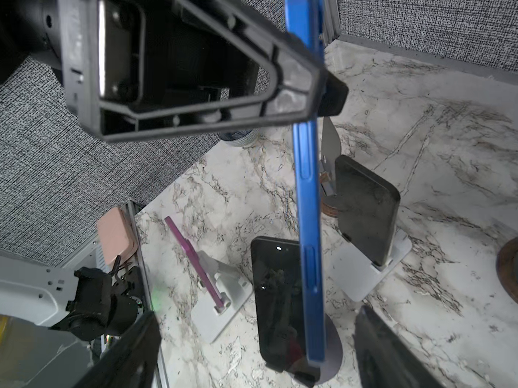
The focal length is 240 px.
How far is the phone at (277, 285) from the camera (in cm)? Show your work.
Physical size ~ 14.6 cm
Edges: (269, 237), (292, 374)
Size in pixels = sqrt((292 - 269)**2 + (374 - 237)**2) = 139 px
Distance = focal length * physical size / size in pixels = 240 * 14.6 / 139 = 25.2 cm
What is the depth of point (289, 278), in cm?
24.7
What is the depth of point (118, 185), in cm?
66.8
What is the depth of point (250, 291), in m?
0.39
